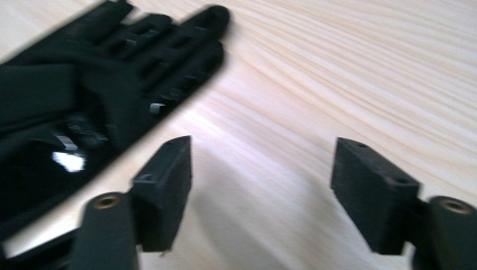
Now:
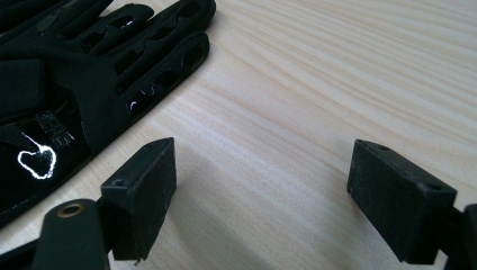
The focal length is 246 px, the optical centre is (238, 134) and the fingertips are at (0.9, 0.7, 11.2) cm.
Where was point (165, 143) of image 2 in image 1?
[184, 141]
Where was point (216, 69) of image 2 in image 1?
[233, 77]
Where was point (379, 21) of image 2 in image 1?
[384, 35]
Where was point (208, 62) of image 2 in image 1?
[225, 70]
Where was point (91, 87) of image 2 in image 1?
[115, 91]
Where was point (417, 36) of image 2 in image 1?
[419, 50]
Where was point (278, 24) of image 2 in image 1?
[291, 36]
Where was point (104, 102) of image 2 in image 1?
[127, 106]
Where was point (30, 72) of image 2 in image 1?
[62, 76]
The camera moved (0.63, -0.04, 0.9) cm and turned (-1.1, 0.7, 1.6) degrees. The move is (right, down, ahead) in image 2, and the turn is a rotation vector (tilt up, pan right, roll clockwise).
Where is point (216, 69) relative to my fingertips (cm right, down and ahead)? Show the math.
Same point in image 1: (233, 77)
Lens distortion: small
Corrected for the turn = (233, 77) rotated by (1.1, -0.7, -1.6) degrees = (228, 72)
Shift in x = 228 - 216 = 12 px
Pixels from centre = 228 - 238 = -10 px
Depth = (focal length × move right - pixels from centre × move ahead) / shift = (246 × 0.63 - (-10) × 0.9) / 12 = (154.98 - (-9)) / 12 = 163.98 / 12 = 13.7 cm
Right of the camera = (x - centre x) × depth / focal length = (216 - 238) × 13.7 / 246 = -1.2 cm
Down from the camera = (y - centre y) × depth / focal length = (69 - 134) × 13.7 / 246 = -3.6 cm
From the fingertips = (right, down, depth) - fingertips = (-1.2, -3.6, 13.7) - (0.9, 0.7, 11.2) = (-2.1, -4.3, 2.5) cm
Between the fingers? no
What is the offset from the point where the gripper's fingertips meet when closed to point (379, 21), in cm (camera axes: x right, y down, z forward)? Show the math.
Same point in image 1: (384, 35)
Lens distortion: small
Corrected for the turn = (384, 35) rotated by (1.1, -0.7, -1.6) degrees = (378, 26)
Shift in y = 26 - 21 = 5 px, too small to triangulate
Depth ≈ 15.8 cm
Right of the camera ≈ 9.2 cm
Down from the camera ≈ -7.4 cm
From the fingertips = (right, down, depth) - fingertips = (9.2, -7.4, 15.8) - (0.9, 0.7, 11.2) = (8.3, -8.1, 4.6) cm
Between the fingers? no
